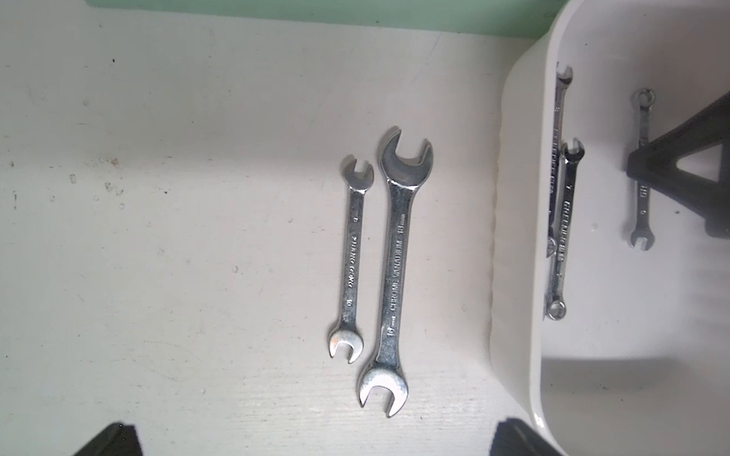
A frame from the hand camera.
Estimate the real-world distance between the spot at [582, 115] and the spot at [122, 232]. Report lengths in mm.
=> The distance is about 309 mm.
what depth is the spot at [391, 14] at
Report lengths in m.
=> 0.229 m, roughly.
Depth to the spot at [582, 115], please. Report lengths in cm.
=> Approximately 26.9 cm.
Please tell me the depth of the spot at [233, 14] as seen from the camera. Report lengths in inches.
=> Its depth is about 8.8 in.
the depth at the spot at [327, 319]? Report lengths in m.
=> I'd say 0.245 m.
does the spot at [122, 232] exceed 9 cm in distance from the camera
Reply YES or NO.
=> YES
